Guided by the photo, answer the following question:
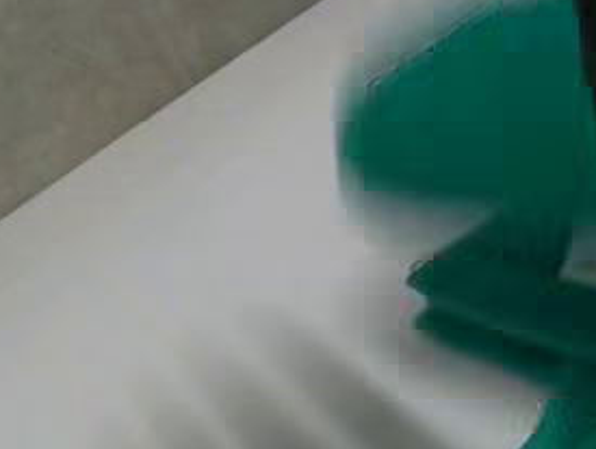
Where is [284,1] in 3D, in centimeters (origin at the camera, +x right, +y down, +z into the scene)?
(-1.2, -19.2, 73.5)

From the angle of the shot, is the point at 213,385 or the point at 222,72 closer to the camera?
the point at 213,385

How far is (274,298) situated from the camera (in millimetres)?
379

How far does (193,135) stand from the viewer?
611 millimetres

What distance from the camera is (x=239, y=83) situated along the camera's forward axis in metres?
0.663

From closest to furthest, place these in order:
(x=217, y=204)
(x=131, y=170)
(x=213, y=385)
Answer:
(x=213, y=385)
(x=217, y=204)
(x=131, y=170)

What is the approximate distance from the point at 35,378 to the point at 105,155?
0.948 feet

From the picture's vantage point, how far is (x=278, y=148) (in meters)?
0.520

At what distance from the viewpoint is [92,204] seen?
59.4cm

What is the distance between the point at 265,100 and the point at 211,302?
23.3cm

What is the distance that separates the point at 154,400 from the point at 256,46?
433 mm

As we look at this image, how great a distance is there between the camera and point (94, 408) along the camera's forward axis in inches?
14.62

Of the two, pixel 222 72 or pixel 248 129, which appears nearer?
pixel 248 129

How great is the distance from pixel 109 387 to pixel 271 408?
101 mm

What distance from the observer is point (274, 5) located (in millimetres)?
732

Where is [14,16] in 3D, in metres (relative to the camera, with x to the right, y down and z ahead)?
(-0.220, -0.161, 0.643)

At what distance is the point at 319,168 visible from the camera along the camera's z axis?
18.58 inches

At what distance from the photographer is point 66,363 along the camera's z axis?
0.418 meters

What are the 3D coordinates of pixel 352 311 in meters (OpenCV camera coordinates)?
(0.021, 0.035, 0.344)

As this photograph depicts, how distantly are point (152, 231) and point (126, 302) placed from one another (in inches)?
2.77

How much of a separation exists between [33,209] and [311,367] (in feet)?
1.297

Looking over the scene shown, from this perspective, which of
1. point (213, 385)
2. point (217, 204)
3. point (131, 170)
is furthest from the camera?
point (131, 170)
